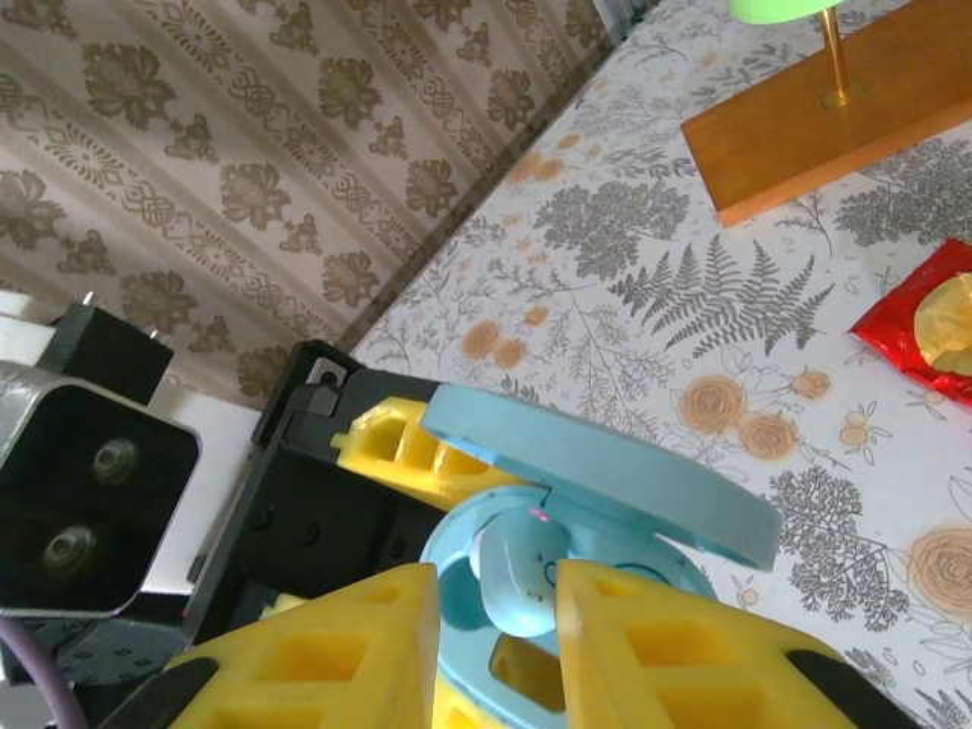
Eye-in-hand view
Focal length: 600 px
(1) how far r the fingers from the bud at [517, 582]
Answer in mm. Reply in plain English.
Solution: The bud at [517, 582] sits 7 mm from the gripper's fingertips.
